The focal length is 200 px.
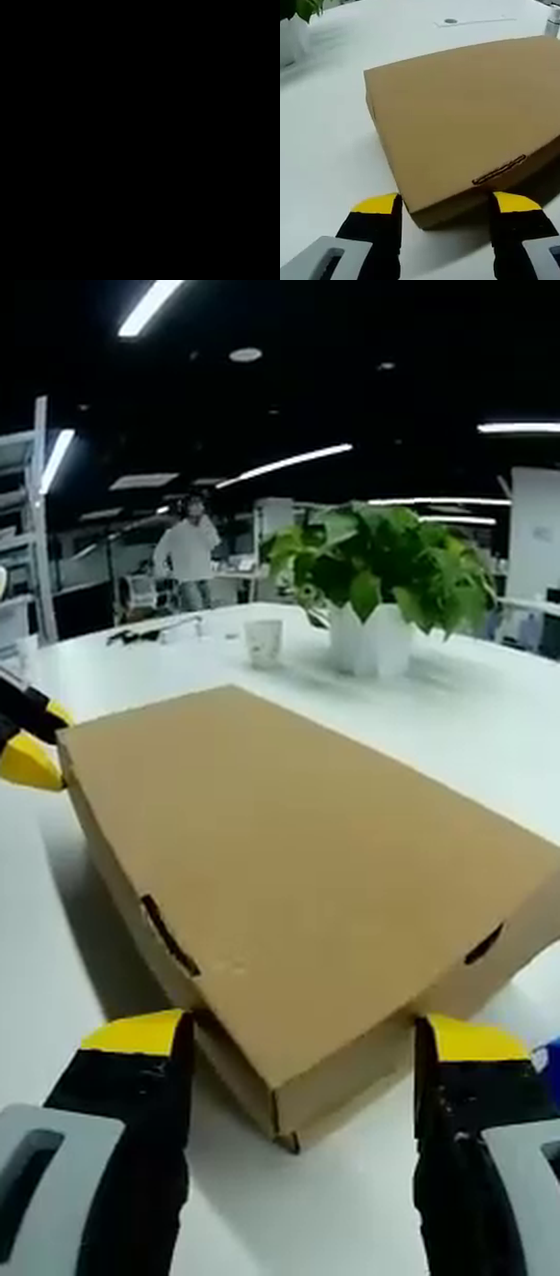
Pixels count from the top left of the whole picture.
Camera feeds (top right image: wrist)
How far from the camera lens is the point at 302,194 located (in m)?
0.21

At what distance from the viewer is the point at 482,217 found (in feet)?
0.60

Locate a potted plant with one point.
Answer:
(284, 4)

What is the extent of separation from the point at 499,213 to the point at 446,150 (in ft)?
0.16

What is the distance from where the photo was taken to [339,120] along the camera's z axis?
280 millimetres

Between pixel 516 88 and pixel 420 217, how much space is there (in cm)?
12.6

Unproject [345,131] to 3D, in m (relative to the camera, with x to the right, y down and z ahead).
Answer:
(-0.107, -0.009, 0.266)

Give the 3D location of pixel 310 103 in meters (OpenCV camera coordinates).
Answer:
(-0.201, -0.057, 0.310)

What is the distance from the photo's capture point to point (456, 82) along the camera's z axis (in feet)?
0.51

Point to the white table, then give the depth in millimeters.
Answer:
(284, 156), 245 millimeters

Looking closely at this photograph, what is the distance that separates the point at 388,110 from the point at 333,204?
13.8 centimetres

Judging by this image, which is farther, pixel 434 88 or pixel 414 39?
pixel 414 39

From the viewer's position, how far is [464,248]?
167 mm

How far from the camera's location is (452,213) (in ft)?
0.39

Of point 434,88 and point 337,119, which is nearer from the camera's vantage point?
point 434,88

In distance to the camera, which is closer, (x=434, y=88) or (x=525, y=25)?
(x=434, y=88)

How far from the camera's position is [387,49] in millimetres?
399

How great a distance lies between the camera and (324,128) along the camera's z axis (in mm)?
273

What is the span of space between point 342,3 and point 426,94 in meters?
3.27
